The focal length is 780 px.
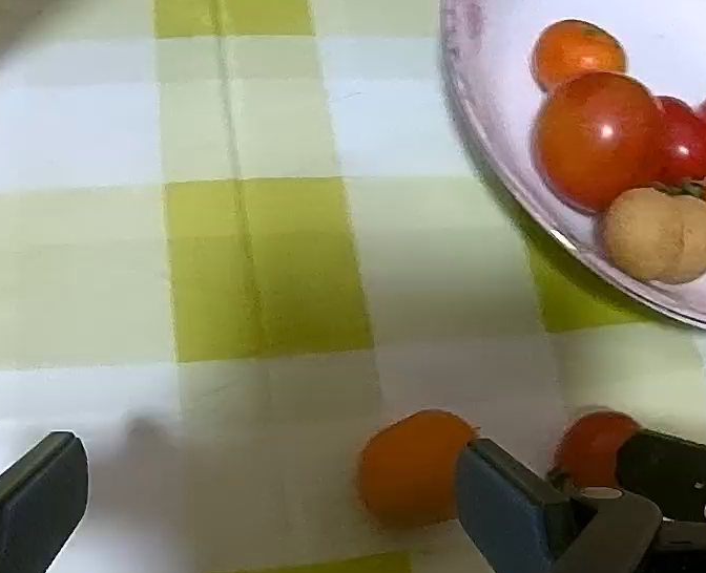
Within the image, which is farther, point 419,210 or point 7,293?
point 419,210

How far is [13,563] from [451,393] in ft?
0.470

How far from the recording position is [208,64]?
24.9 cm

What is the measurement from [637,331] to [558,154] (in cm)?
6.4

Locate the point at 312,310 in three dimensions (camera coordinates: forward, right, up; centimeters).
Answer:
(22.2, -1.1, -0.7)

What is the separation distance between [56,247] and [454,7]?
14.3 centimetres

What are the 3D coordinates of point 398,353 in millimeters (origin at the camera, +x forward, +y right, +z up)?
(223, 13, -19)

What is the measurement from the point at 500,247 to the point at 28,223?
0.473 feet

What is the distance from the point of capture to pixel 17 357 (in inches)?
7.71

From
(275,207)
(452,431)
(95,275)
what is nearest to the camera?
(452,431)

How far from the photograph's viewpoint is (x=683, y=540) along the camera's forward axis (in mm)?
91

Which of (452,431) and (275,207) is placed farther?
(275,207)

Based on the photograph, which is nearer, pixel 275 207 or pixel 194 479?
pixel 194 479

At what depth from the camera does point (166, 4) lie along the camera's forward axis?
255 mm

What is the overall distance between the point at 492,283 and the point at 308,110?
8.1 centimetres

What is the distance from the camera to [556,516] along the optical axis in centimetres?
10.6

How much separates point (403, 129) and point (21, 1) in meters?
0.140

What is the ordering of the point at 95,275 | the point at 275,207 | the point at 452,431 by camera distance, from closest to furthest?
the point at 452,431
the point at 95,275
the point at 275,207

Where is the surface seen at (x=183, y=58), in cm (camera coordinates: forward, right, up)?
(24.7, -5.5, 7.6)

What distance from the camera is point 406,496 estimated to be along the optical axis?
0.607 feet

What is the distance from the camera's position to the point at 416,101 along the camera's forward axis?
26.2 centimetres

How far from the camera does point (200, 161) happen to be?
23.4 cm

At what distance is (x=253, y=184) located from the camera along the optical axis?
9.25 inches
